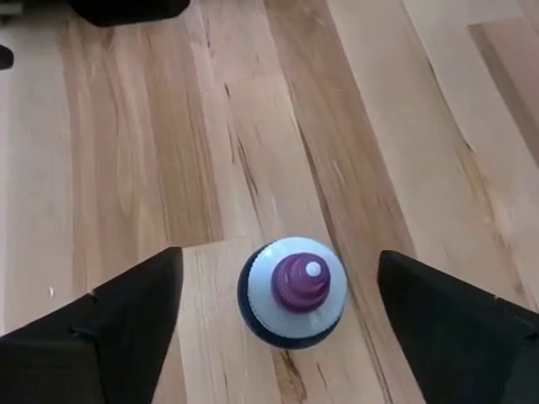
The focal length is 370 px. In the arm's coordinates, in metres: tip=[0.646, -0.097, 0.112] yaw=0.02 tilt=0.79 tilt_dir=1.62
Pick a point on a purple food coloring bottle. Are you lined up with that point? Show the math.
Purple food coloring bottle: pixel (293, 294)
Where the gripper would land, going straight down: (289, 268)
Error right in the image ≈ 0.001 m
Error up in the image ≈ -0.011 m
Image right, in the arm's axes = (cos(yaw), sin(yaw)) = (cos(0.02), sin(0.02)) = (1.000, 0.020)
Image up, in the arm's axes = (-sin(yaw), cos(yaw)) = (-0.020, 1.000)
Move = error right × image right + error up × image up = 0.001 × (1.000, 0.020) + (-0.011) × (-0.020, 1.000) = (0.001, -0.011) m
Goal = tip + move = (0.646, -0.097) + (0.001, -0.011) = (0.647, -0.108) m
Length of the move = √(0.001² + (-0.011)²) = 0.011 m
Lined up (within 0.02 m)? 0.011 < 0.02, so yes
